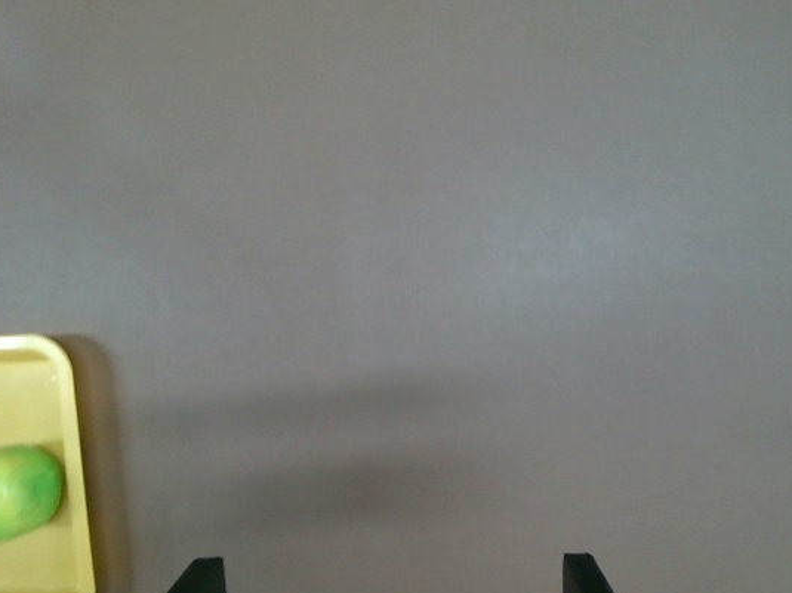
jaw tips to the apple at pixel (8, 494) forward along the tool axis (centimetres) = 29
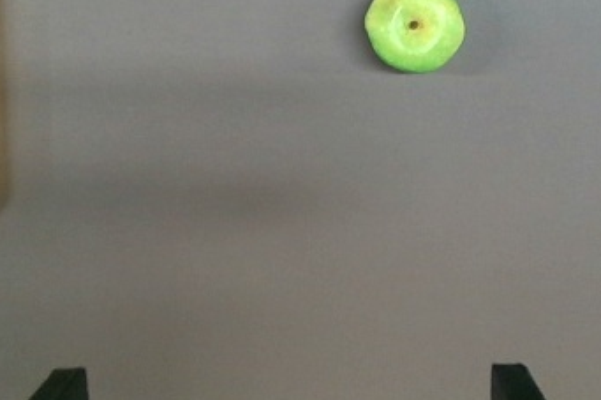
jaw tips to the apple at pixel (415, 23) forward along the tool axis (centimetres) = 38
